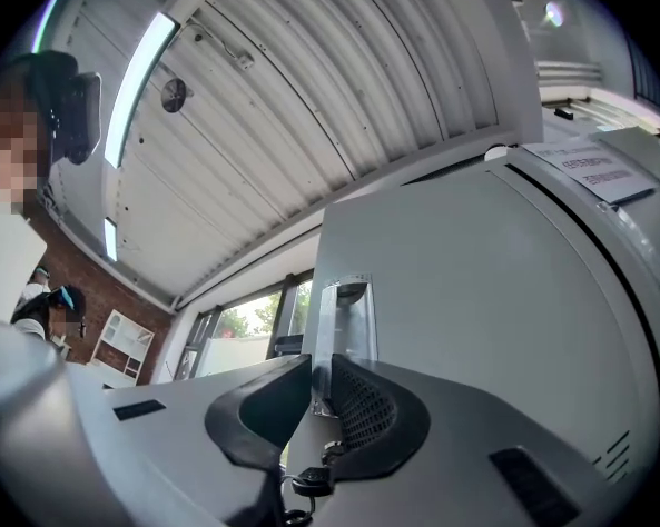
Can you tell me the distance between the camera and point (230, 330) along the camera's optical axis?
1877 millimetres

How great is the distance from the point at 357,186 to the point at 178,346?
3723 mm

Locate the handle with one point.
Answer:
(346, 314)

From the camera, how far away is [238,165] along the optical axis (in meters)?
1.140

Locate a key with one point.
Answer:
[306, 480]

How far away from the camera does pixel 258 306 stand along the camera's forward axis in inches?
71.83

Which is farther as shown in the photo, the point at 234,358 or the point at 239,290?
the point at 239,290

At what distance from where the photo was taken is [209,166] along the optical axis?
3.672 feet

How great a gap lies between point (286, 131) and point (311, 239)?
2.649 feet

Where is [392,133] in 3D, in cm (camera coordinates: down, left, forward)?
(-89.0, -42.9, 96.3)

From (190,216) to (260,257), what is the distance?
3.092 ft

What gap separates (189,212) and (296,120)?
4.709 ft

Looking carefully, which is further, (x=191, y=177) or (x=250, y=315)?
(x=250, y=315)

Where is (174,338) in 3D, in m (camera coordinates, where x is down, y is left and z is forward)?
(1.331, 2.818, 2.178)

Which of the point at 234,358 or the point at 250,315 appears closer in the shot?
the point at 234,358

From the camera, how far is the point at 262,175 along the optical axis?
1215 millimetres

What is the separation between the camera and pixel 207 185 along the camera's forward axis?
124.1cm

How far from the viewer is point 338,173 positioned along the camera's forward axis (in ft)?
3.963

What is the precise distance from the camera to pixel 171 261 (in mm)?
2044
